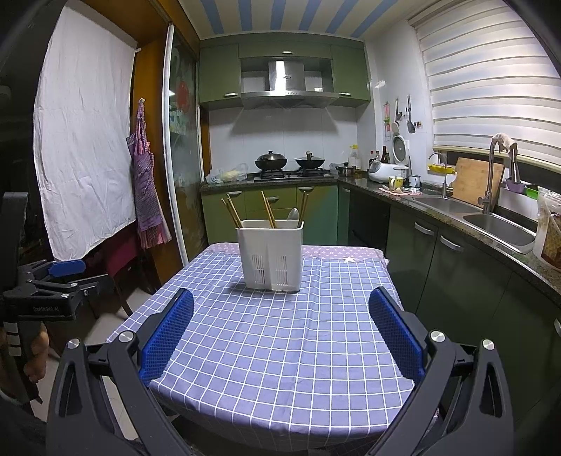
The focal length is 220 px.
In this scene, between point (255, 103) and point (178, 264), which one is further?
point (255, 103)

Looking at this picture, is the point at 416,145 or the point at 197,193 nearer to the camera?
the point at 416,145

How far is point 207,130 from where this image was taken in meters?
2.134

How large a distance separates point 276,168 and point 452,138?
1643 mm

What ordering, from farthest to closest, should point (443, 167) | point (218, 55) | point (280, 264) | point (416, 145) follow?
point (218, 55)
point (416, 145)
point (443, 167)
point (280, 264)

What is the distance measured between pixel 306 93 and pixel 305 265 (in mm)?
1834

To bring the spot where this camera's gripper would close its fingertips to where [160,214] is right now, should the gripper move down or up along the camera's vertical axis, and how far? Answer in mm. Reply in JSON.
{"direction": "up", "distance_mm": 160}

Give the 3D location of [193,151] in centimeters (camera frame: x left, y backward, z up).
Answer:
(79.3, -181.0, 75.5)

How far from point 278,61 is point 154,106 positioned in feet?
4.539

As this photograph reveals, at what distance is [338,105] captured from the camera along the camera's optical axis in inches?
85.94

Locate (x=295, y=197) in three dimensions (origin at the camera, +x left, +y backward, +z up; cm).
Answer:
(-15.9, -198.8, 32.1)

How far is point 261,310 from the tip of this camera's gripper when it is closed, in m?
0.344

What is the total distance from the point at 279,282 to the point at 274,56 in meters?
2.210

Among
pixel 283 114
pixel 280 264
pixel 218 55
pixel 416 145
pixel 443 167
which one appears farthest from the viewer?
pixel 283 114

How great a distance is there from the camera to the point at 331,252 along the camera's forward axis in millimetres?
687

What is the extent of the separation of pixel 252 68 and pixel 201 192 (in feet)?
5.032

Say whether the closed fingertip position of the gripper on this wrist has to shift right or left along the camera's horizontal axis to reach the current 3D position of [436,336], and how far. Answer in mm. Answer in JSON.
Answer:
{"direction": "right", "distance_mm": 63}

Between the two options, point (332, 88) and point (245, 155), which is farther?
point (245, 155)

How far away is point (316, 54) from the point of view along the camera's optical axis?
5.409 feet

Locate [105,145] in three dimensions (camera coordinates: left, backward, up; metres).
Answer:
(1.032, -0.901, 0.516)

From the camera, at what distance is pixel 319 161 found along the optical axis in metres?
2.075

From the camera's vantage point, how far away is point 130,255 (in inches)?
53.23

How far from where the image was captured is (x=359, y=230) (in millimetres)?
1602

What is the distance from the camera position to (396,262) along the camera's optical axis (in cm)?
109.3

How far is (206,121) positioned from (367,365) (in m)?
2.513

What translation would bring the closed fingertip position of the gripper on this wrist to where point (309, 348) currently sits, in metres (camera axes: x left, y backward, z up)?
(-0.053, -0.206, -0.167)

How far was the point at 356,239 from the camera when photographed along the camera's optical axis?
1682 millimetres
